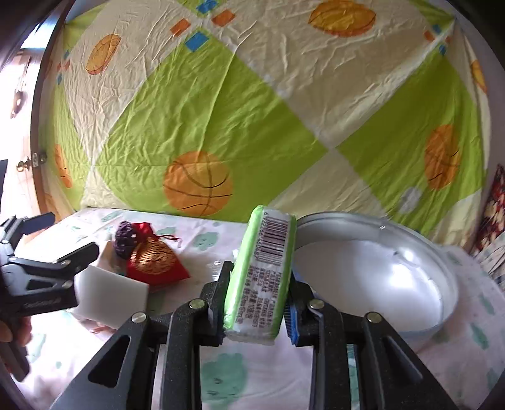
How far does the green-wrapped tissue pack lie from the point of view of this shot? approximately 8.0 centimetres
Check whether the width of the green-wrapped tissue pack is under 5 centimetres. yes
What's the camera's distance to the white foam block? approximately 14.1 centimetres
